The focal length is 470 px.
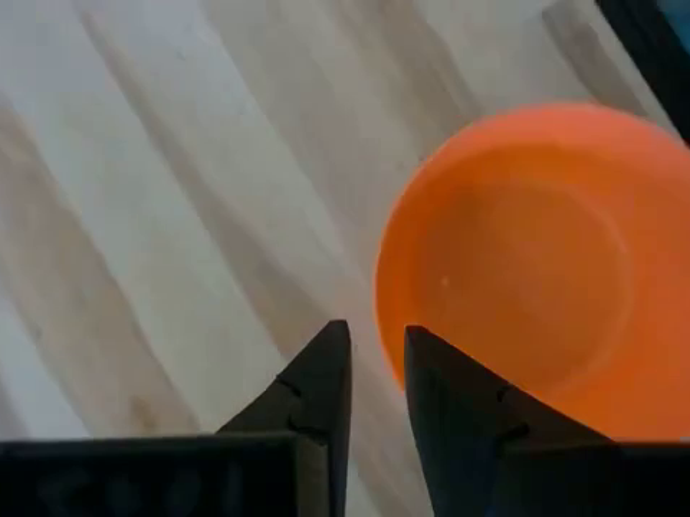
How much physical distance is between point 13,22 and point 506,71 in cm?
20.9

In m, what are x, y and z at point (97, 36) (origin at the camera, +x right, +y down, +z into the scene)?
(-0.105, -0.094, 0.194)

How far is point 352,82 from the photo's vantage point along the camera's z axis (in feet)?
0.640

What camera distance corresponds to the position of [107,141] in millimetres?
193

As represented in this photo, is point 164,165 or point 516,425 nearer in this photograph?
point 516,425

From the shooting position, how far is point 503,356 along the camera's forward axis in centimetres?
17.6

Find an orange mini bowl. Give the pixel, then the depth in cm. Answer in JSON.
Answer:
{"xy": [565, 273], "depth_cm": 17.5}

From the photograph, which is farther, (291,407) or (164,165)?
(164,165)

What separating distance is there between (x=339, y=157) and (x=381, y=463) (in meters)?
0.129

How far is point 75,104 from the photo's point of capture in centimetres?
19.4

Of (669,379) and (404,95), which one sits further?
(404,95)

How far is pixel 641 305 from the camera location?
0.165 m

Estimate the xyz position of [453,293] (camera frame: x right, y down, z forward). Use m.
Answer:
(0.041, 0.014, 0.179)

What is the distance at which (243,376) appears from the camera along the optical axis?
0.631 ft

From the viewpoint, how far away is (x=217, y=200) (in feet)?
0.635

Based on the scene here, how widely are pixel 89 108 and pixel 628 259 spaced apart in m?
0.220

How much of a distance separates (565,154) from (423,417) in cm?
11.4

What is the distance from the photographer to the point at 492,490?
0.061m
